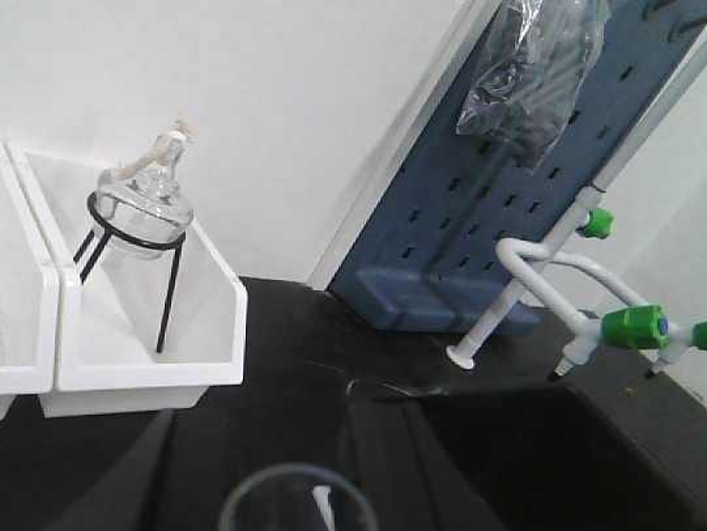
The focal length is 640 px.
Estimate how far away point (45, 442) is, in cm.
46.1
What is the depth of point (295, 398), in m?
0.655
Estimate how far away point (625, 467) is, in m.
0.949
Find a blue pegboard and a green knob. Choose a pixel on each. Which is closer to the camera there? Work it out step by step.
Blue pegboard: pixel (421, 271), depth: about 95.2 cm
Green knob: pixel (633, 327), depth: about 62.0 cm
Depths: 62.0 < 95.2
Closer to the camera: green knob
